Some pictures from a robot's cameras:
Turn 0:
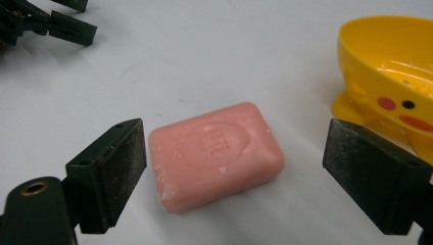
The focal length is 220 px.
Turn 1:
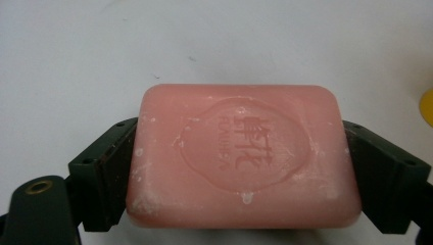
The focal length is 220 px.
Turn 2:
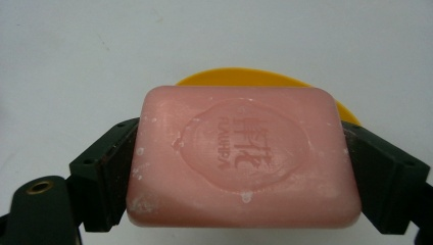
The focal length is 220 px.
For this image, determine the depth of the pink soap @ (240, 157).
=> 72 millimetres
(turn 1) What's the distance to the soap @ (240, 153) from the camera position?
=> 71 millimetres
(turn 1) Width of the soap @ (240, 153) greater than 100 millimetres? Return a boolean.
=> false
